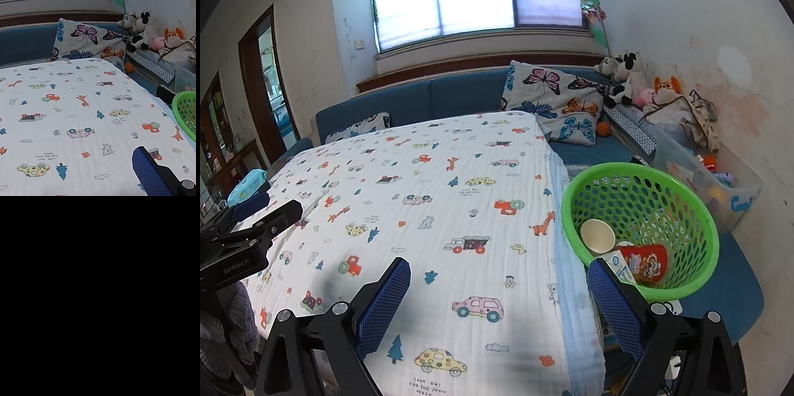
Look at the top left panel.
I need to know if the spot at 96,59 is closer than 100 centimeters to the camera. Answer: yes
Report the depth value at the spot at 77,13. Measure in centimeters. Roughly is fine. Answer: about 160 centimeters
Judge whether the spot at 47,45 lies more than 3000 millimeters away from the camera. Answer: no
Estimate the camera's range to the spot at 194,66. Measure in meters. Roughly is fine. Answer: about 1.04 meters
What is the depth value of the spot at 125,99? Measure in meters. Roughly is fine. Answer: about 0.46 meters
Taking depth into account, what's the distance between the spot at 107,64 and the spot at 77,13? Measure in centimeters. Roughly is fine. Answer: about 119 centimeters
